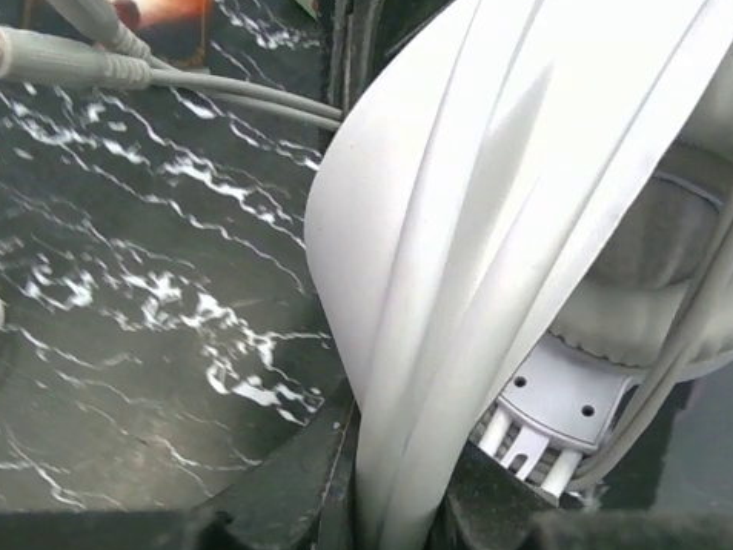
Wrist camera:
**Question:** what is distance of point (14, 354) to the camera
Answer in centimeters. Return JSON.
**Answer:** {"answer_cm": 42.7}

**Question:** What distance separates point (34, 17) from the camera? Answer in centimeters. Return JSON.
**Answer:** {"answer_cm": 54.6}

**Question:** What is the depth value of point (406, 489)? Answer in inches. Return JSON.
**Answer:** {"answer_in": 3.7}

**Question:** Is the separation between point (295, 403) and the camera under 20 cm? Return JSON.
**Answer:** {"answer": false}

